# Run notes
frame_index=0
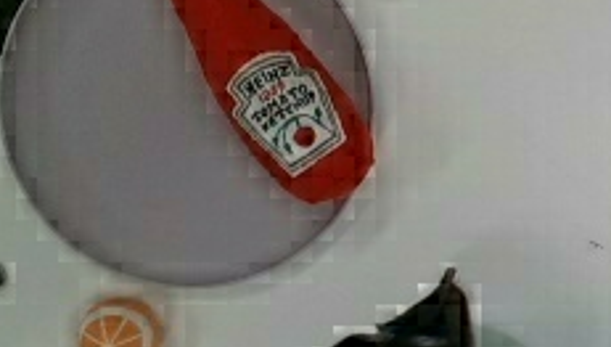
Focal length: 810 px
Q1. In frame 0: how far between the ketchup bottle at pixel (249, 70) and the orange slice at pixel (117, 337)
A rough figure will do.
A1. 21cm.

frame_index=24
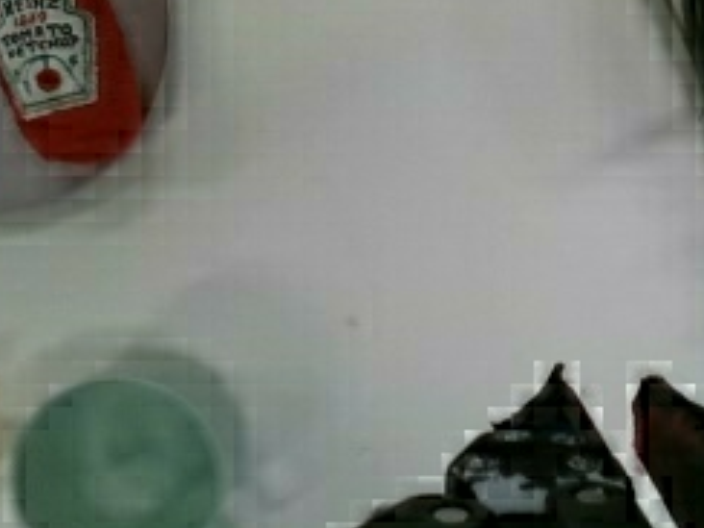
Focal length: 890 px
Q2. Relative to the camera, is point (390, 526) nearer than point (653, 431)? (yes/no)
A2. Yes.

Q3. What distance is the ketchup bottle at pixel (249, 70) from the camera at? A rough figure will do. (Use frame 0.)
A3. 53cm.

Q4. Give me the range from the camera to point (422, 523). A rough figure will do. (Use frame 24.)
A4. 10cm.

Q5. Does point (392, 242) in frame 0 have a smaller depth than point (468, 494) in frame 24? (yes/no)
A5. No.

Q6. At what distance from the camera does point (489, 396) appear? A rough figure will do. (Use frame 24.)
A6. 54cm.

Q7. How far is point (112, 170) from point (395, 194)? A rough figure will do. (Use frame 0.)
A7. 19cm.

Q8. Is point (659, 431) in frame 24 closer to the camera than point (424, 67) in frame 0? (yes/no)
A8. Yes.

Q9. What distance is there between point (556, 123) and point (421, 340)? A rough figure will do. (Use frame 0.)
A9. 45cm.

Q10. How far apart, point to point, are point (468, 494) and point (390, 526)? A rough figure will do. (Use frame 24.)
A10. 2cm.

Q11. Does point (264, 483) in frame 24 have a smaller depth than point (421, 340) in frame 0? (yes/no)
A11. No.

